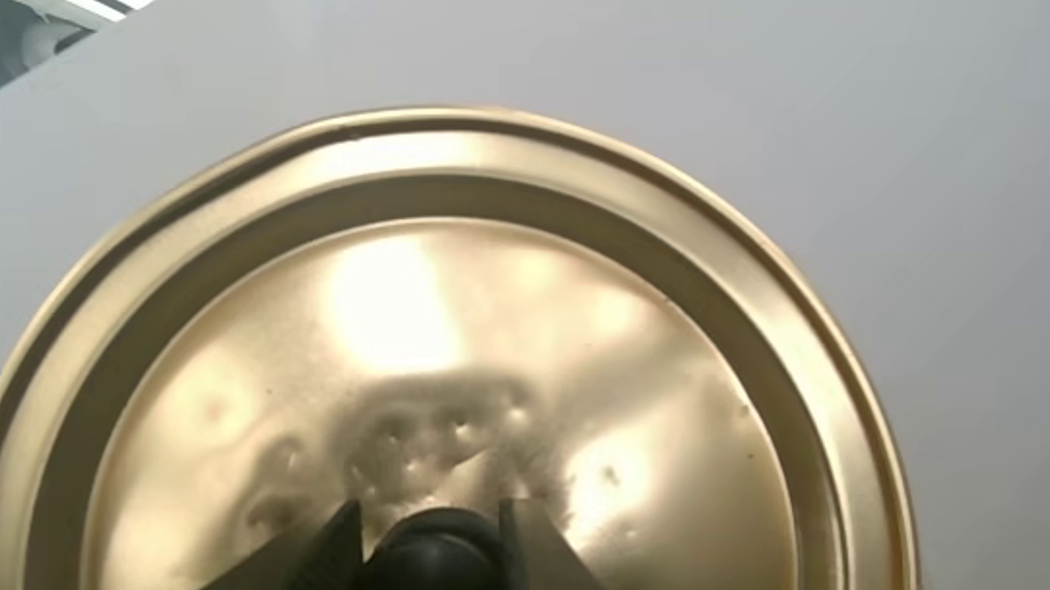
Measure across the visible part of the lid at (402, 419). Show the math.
Real size: about 16.1 cm
Endpoints: (0, 378), (899, 471)
Apparent size = sqrt((899 - 0)^2 + (471 - 378)^2) = 904 px
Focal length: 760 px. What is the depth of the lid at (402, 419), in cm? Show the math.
Distance = focal length * real size / apparent size = 760 * 16.1 / 904 = 13.5 cm
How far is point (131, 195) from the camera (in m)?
0.325
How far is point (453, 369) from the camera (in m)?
0.144
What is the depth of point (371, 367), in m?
0.145
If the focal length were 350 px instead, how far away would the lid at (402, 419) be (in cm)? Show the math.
Distance = focal length * real size / apparent size = 350 * 16.1 / 904 = 6.2 cm
